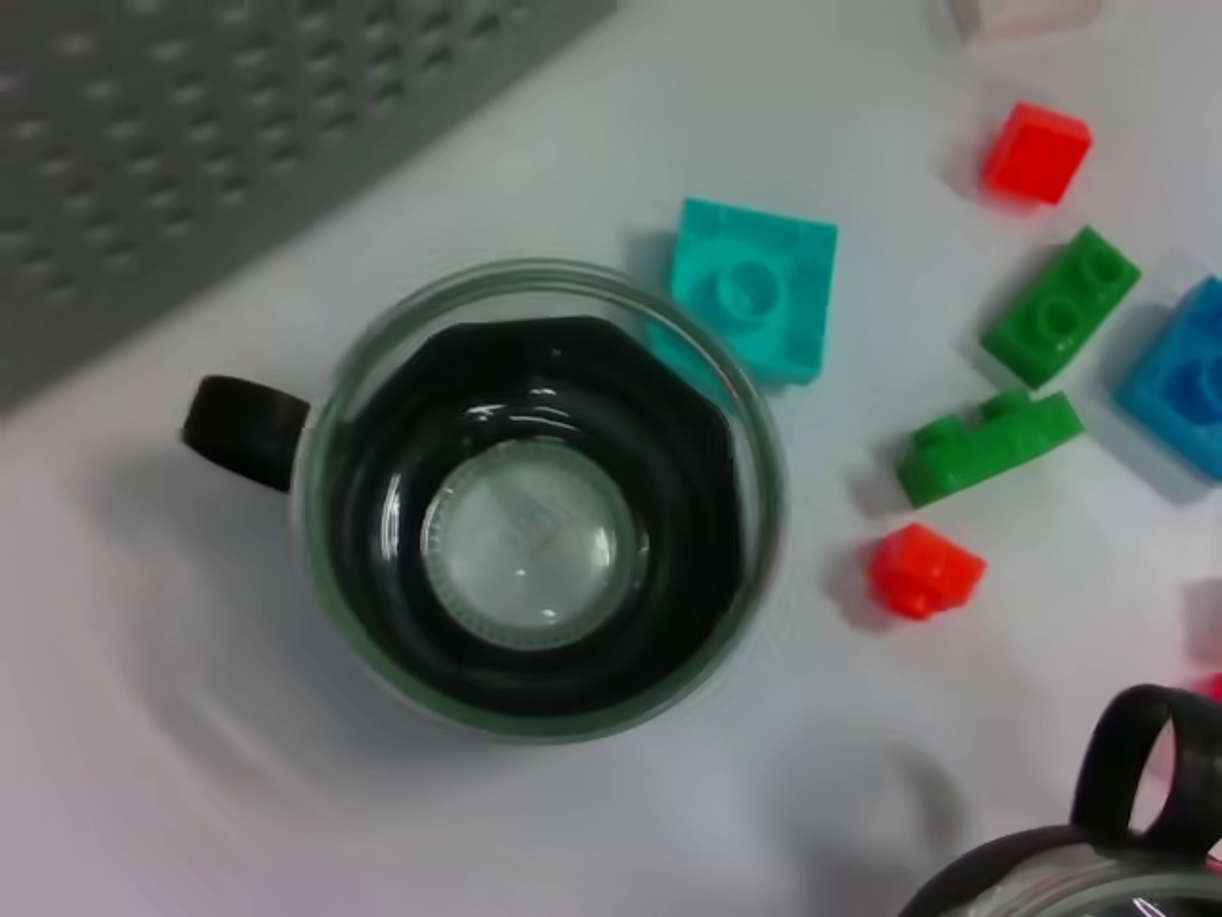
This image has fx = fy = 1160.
### To separate the red block at [1041, 148] from the blue block at [753, 272] by inserting the gripper between them, on which side of the red block at [1041, 148] does it enter in the image, left or right?
A: right B: left
B: left

### Would the left-right distance between the red block at [1041, 148] and the blue block at [753, 272] start shrinking if the red block at [1041, 148] rolled toward the right of the picture?
A: yes B: no
B: no

